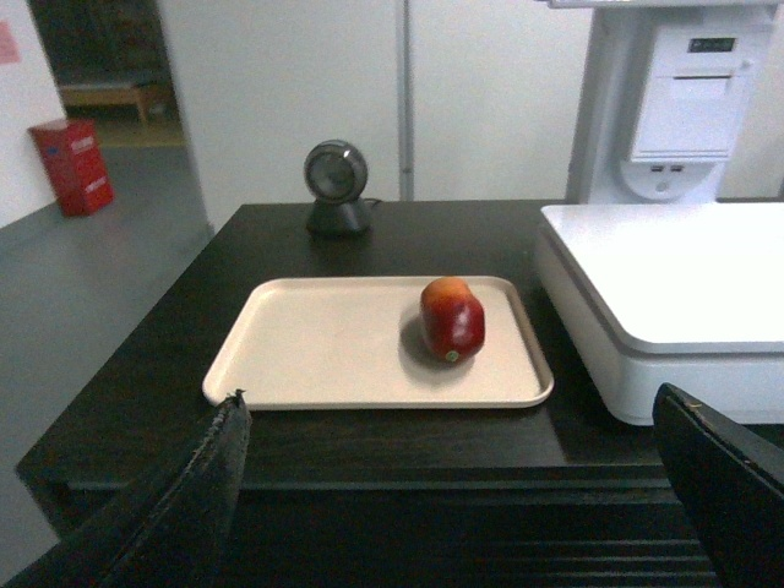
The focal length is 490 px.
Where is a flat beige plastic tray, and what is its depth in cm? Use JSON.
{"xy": [319, 357], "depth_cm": 47.5}
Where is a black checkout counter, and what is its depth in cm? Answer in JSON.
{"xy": [368, 429], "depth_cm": 39.6}
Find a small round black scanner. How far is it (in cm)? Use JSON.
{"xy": [337, 184], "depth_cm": 71.4}
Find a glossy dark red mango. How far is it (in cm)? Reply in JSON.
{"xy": [452, 322], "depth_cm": 43.2}
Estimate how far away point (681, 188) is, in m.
0.63
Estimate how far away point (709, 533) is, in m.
0.09
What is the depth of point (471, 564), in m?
0.38
